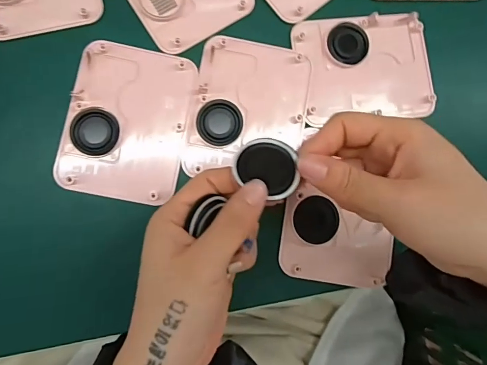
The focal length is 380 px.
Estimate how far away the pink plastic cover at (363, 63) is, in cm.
34.3
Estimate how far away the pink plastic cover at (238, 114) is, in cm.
32.6
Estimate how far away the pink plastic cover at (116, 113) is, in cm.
31.5
